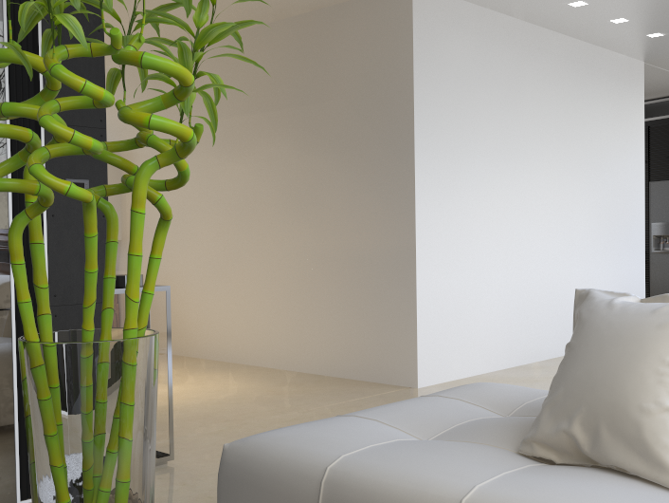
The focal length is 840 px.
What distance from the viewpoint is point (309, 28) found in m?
6.76

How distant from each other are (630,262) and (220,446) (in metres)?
5.51

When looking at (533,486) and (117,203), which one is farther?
(117,203)

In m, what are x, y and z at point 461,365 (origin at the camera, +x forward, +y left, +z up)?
(6.42, -0.98, -0.88)

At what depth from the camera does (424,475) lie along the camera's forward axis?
213 cm

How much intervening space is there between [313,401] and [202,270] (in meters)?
2.59

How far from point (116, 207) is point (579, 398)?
23.7ft

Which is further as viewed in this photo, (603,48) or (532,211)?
(603,48)

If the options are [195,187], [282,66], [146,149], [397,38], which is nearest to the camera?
[397,38]

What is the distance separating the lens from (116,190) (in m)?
1.48

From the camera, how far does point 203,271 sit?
308 inches

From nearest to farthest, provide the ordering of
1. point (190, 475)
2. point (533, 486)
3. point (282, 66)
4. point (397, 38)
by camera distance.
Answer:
point (533, 486) → point (190, 475) → point (397, 38) → point (282, 66)

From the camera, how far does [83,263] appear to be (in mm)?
3752

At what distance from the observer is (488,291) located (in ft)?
21.9

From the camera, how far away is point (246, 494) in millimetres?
2496

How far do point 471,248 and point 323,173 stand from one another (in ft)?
4.29

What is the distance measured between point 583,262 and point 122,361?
7079 millimetres

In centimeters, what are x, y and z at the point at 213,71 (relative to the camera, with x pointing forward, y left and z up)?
(764, 108, 161)

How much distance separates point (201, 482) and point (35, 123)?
171 cm

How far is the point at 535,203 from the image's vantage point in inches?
283

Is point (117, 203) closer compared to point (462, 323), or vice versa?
point (462, 323)

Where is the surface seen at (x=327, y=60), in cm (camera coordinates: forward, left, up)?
(662, 5, 150)

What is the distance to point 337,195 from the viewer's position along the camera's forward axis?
657 cm
